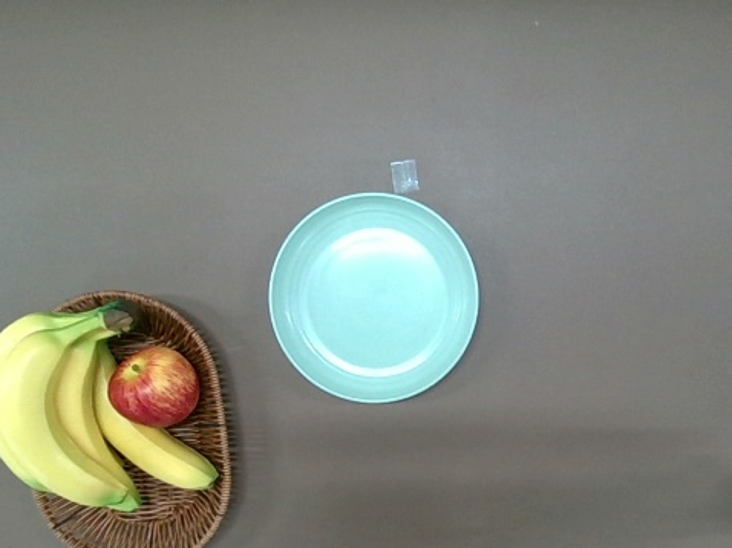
What's the minimum gripper opening that fits around the pale mint-green plate @ 375,297? My estimate is 198 millimetres.
